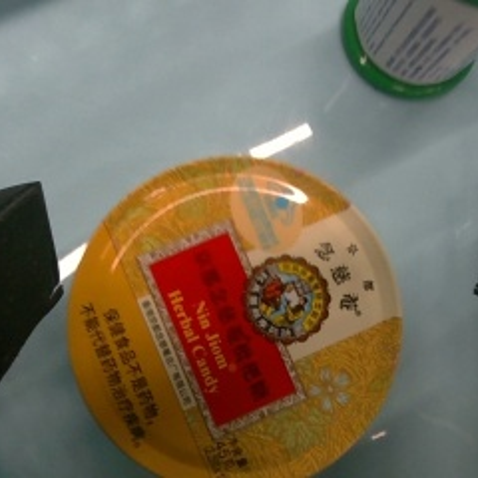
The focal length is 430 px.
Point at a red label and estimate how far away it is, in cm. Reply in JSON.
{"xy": [239, 371], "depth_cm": 8.9}
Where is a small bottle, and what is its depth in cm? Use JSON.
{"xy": [417, 40], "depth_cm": 10.1}
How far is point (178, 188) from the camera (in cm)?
9.1
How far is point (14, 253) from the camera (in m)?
0.074
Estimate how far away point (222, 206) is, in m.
0.091
